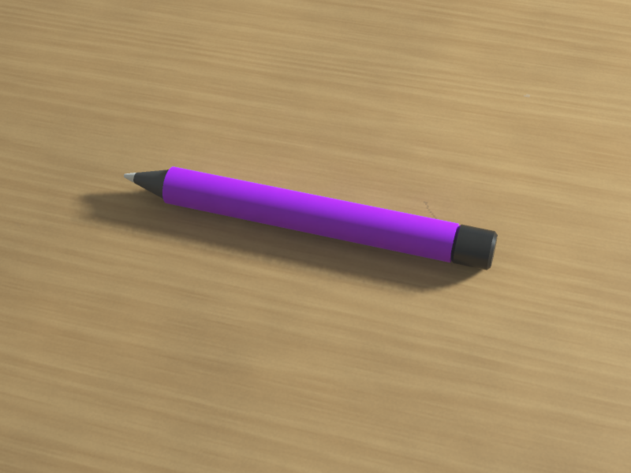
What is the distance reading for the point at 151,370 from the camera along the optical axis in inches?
11.61

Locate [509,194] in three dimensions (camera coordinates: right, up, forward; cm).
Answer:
(6.4, 1.4, 32.6)

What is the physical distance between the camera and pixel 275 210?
0.31 m

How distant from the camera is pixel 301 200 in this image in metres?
0.31

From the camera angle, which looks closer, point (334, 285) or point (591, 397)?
point (591, 397)

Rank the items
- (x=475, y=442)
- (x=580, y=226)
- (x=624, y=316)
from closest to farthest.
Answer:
1. (x=475, y=442)
2. (x=624, y=316)
3. (x=580, y=226)

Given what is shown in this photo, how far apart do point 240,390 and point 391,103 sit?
0.403ft

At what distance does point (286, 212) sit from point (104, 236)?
6.2 centimetres

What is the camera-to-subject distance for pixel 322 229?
312 millimetres

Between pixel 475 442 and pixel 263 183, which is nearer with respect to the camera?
pixel 475 442

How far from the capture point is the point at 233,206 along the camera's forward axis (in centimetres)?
31.8

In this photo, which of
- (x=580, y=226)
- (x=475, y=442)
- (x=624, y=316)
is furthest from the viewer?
(x=580, y=226)

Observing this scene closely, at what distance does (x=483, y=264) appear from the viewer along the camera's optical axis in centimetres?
30.2

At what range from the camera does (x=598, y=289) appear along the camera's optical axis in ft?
0.99

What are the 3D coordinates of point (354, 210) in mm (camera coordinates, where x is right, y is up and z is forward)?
(12, 8, 310)

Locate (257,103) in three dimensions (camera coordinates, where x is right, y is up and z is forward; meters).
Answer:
(-0.021, 0.048, 0.357)

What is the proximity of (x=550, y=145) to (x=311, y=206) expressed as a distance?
0.290 ft

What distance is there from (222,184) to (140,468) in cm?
9.5

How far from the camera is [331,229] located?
31.1 cm

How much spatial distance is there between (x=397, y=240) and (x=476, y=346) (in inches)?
1.62

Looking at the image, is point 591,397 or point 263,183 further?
point 263,183

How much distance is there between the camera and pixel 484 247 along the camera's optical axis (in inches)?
11.81
